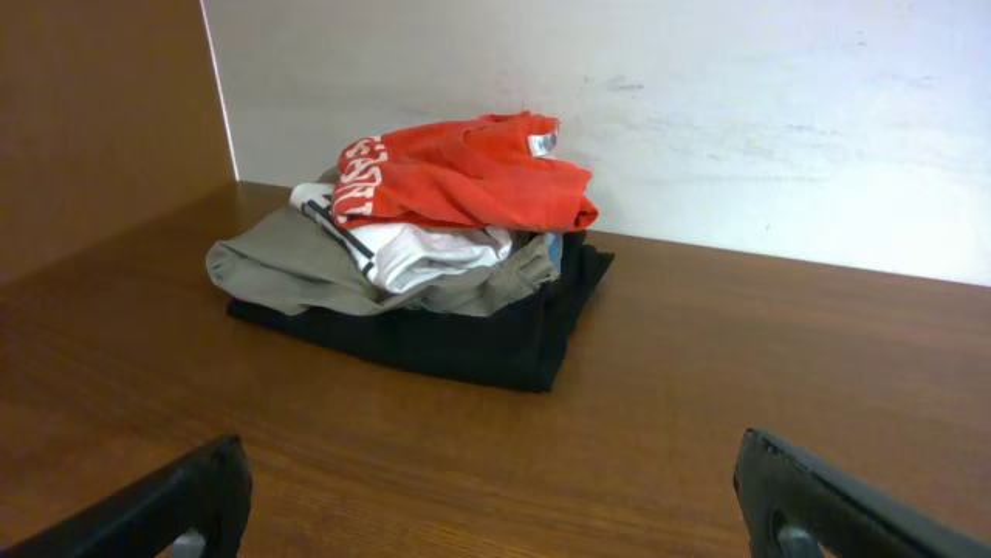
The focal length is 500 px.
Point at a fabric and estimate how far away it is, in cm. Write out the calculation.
Pixel: (445, 175)
Endpoints: (340, 168), (589, 172)
Span in pixels = sqrt((589 - 340)^2 + (172 - 168)^2) = 249 px
Physical span ≈ 21.8 cm
Distance from the camera = focal length * physical span / span in pixels = 500 * 21.8 / 249 = 43.8 cm
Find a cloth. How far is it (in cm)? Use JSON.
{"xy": [504, 349], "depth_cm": 35.2}
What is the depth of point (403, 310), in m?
0.39
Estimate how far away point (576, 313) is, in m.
0.41
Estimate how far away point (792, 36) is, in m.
0.49
